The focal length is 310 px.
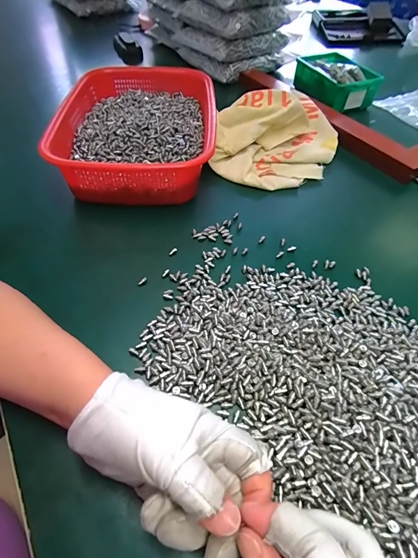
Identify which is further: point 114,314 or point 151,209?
point 114,314

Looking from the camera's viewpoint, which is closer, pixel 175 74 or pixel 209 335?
pixel 209 335

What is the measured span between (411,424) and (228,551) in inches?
6.36

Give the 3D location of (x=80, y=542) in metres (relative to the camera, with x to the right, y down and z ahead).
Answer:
(-0.081, 0.166, 0.201)

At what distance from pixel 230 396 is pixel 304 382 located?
0.060 meters

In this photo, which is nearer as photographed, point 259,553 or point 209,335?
point 259,553

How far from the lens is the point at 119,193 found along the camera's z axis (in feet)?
1.254

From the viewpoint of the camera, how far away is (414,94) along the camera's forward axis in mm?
629

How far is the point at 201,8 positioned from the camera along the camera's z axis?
0.591 metres

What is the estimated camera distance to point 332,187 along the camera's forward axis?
0.435 metres

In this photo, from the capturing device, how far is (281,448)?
23.1cm

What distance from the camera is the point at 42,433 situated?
239 mm

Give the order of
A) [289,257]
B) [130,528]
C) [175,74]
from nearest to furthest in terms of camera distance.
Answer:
[130,528], [289,257], [175,74]

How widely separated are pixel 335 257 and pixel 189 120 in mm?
289

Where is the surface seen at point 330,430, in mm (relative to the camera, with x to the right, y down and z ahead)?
(89, 111, 239)

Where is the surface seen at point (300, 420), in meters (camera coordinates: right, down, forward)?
(0.070, 0.108, 0.247)

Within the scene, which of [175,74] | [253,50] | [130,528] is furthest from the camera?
[253,50]

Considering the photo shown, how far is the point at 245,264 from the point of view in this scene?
351mm

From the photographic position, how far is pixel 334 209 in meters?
0.407

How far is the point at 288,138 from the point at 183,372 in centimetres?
40.3

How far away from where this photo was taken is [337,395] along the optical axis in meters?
0.249

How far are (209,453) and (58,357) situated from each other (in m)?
0.119

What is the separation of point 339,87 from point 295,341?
0.483 meters
